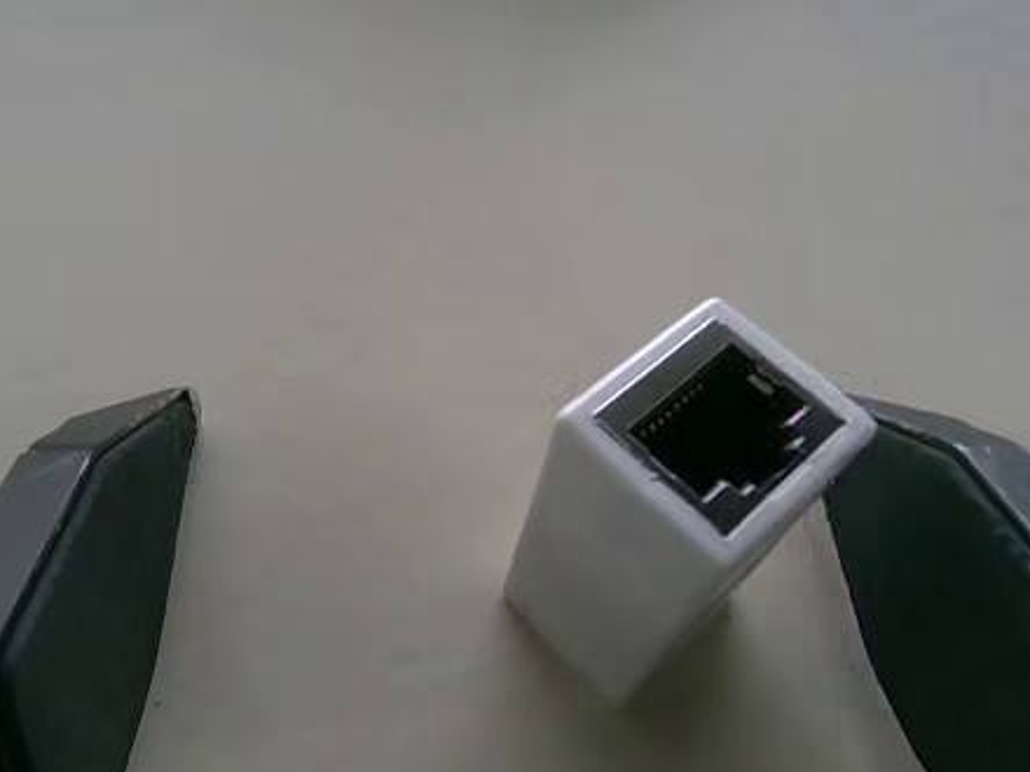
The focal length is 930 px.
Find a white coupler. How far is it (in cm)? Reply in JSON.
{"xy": [673, 490], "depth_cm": 7.4}
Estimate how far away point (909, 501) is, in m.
0.082
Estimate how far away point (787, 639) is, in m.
0.097
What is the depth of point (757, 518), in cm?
7.3
